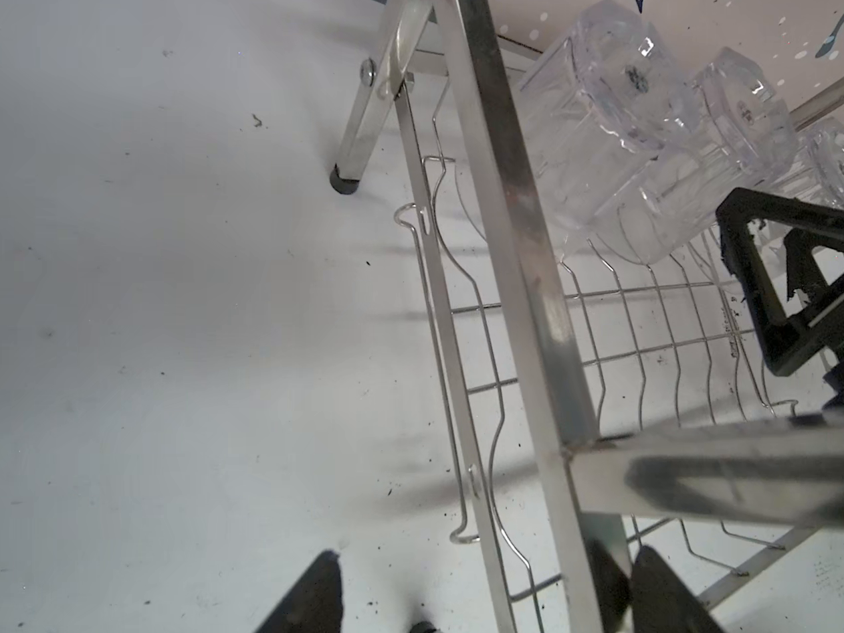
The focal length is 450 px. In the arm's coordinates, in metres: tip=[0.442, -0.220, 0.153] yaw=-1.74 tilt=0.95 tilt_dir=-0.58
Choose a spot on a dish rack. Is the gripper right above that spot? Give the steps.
Dish rack: at (558, 382)
Spot straight below the gripper: (329, 534)
Gap right in the picture ≈ 0.014 m
Gap up in the picture ≈ 0.036 m
Picture right, in the arm's axes = (cos(yaw), sin(yaw)) = (cos(-1.74), sin(-1.74)) = (-0.168, -0.986)
Picture up, in the arm's axes = (-sin(yaw), cos(yaw)) = (0.986, -0.168)
Move = gap right · picture right + gap up · picture up = 0.014 · (-0.168, -0.986) + 0.036 · (0.986, -0.168) = (0.033, -0.020) m
New position = tip + move = (0.442, -0.220) + (0.033, -0.020) = (0.475, -0.240) m
Distance to move = √(0.033² + (-0.020)²) = 0.039 m
Lined up (within 0.02 m)? 0.039 ≥ 0.02, so no
